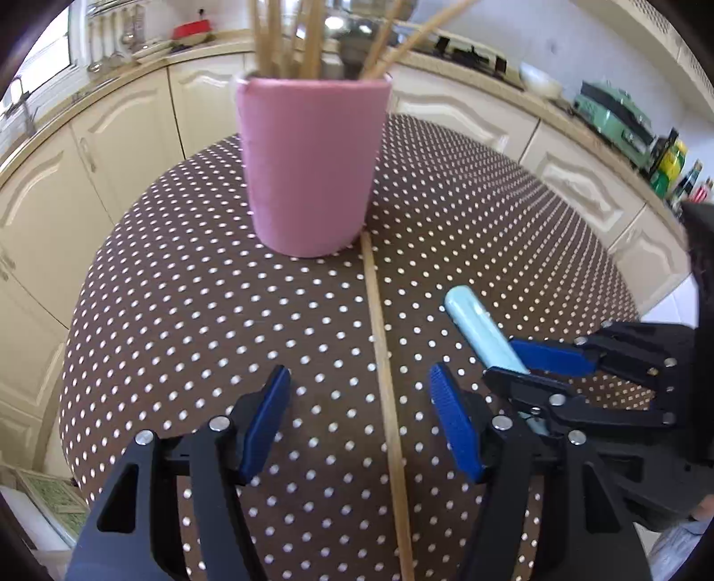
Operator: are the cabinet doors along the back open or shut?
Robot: shut
Operator: Which would the camera see as farther away: the pink holder @ (x=313, y=166) or the dotted counter @ (x=179, y=313)?
Robot: the dotted counter
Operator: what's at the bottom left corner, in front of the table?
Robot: a black gripper finger with a blue pad
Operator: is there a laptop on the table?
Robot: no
Operator: What depth would a depth sensor at the camera report for the loose chopstick @ (x=384, y=385)?
Robot: 13.7 cm
Operator: What margin of depth does the point @ (x=484, y=329) have over the surface at (x=558, y=402)?
Robot: 5.8 cm
